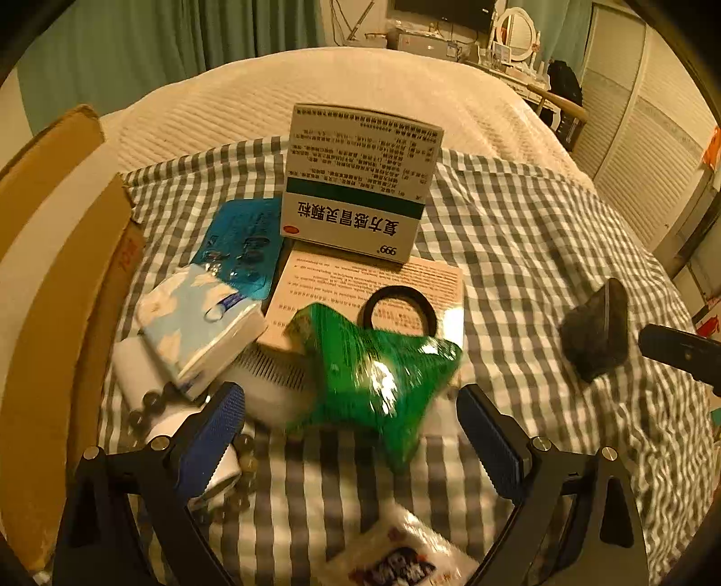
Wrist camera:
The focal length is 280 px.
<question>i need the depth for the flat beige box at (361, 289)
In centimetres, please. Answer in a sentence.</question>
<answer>The depth is 14.3 centimetres.</answer>
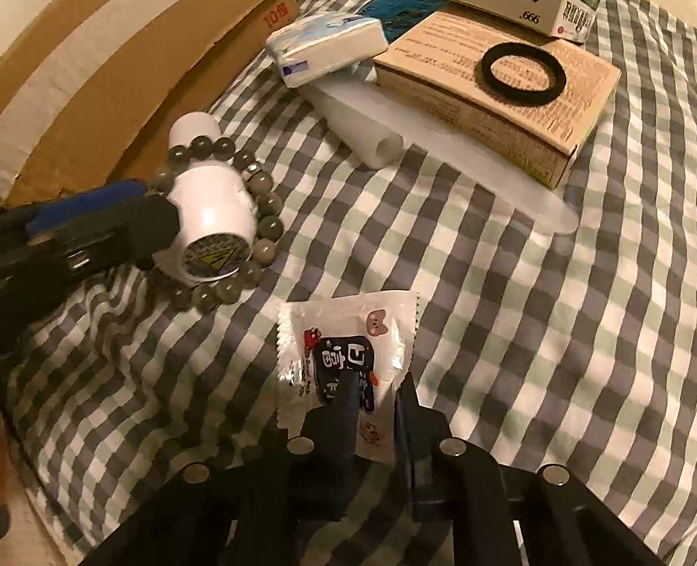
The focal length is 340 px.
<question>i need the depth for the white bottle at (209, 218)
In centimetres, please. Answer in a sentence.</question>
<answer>The depth is 12.0 centimetres.</answer>
